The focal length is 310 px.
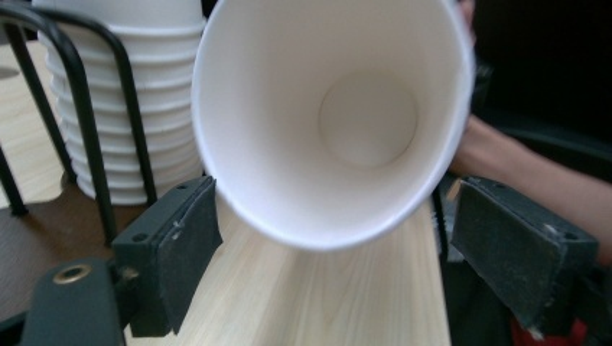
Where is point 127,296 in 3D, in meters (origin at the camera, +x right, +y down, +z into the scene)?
(-0.037, 0.025, 0.064)

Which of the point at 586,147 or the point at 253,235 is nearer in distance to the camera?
the point at 253,235

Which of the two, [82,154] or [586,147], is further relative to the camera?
[586,147]

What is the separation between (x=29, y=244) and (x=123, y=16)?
0.444ft

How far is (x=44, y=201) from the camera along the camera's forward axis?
0.20m

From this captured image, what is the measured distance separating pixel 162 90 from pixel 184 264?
0.14 metres

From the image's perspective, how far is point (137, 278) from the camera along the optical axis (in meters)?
0.07

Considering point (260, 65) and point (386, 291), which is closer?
point (260, 65)

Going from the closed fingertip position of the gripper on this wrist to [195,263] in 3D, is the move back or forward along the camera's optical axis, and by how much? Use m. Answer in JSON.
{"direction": "back", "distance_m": 0.029}

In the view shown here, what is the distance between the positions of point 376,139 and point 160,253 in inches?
5.44

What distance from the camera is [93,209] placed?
202 millimetres

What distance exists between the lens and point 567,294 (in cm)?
6.1

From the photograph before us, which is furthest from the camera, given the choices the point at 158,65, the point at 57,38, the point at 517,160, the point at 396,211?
the point at 517,160

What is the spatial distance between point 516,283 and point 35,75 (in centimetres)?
24.5

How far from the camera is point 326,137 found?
18.3 centimetres

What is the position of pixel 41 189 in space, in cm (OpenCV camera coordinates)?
(-19.3, 1.2, 22.6)

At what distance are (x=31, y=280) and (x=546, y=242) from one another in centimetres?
21.3

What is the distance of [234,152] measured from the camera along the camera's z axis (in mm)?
119

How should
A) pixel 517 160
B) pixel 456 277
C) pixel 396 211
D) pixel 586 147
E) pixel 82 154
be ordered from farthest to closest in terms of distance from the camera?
1. pixel 586 147
2. pixel 456 277
3. pixel 517 160
4. pixel 82 154
5. pixel 396 211

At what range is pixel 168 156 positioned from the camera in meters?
0.20

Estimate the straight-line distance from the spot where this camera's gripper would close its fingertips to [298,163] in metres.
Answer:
0.04

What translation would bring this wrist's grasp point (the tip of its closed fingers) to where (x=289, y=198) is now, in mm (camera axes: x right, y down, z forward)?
(-16, 2, 11)

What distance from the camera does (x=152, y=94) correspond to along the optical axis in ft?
0.58

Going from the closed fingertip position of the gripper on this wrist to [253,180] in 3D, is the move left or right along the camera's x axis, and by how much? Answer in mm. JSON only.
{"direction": "left", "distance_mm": 30}

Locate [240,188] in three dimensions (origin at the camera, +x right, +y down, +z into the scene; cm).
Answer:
(-2.3, 0.5, 11.1)

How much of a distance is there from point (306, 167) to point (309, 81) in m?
0.04

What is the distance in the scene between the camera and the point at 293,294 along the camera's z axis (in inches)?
7.54
